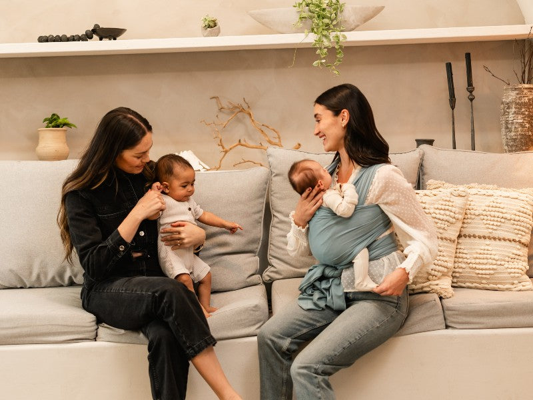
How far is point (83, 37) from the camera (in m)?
2.771
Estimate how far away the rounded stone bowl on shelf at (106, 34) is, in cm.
277.7
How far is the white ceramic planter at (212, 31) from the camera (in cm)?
277.1
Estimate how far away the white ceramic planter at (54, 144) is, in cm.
281.4
